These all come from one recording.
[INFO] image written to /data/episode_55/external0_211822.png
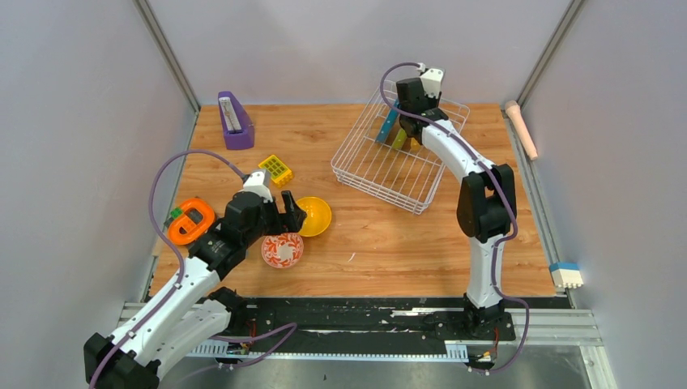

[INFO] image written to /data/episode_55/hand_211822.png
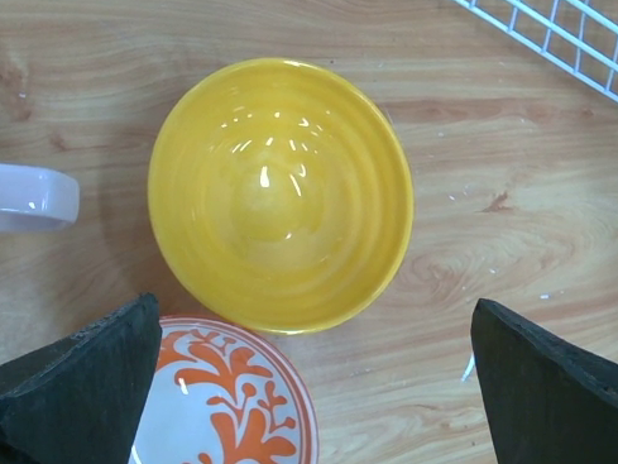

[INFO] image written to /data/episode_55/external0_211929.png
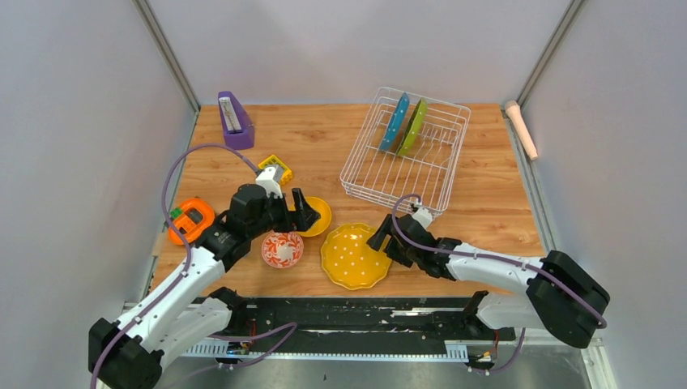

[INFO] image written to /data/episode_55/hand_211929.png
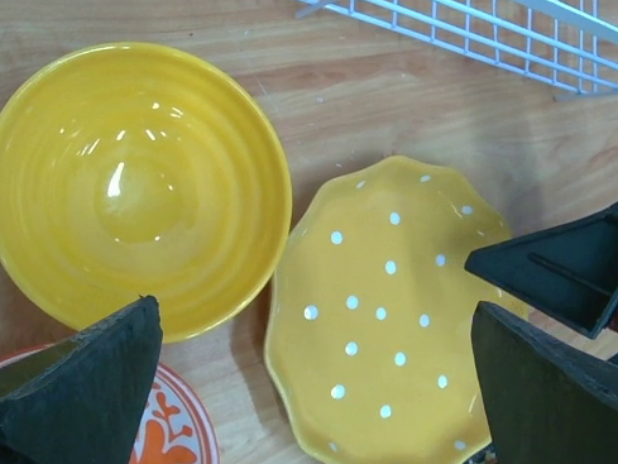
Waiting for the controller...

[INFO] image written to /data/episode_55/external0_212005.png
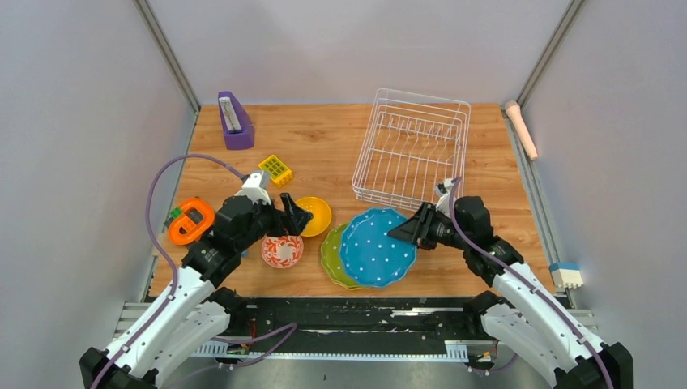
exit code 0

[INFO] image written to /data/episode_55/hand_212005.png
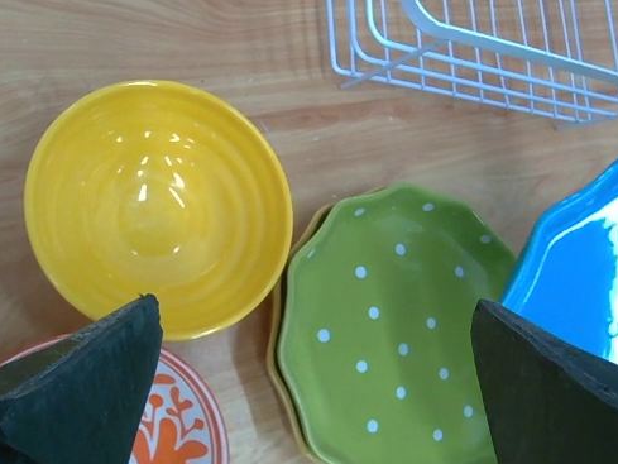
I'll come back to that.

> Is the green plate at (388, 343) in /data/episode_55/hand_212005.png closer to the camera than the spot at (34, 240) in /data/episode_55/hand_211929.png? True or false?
false
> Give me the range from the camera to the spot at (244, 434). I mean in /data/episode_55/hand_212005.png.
30.4 cm
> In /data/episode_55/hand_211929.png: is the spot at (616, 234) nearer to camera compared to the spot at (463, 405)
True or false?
true
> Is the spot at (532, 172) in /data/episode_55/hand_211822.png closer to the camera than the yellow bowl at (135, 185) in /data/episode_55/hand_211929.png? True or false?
false
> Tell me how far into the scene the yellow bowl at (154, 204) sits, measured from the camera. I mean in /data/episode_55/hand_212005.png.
28.5 cm
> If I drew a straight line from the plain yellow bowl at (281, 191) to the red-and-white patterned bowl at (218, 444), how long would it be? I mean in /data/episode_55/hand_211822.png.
12.7 cm
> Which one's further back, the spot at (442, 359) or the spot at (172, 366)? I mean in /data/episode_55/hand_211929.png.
the spot at (442, 359)
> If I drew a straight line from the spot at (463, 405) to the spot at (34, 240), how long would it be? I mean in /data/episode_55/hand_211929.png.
27.1 cm
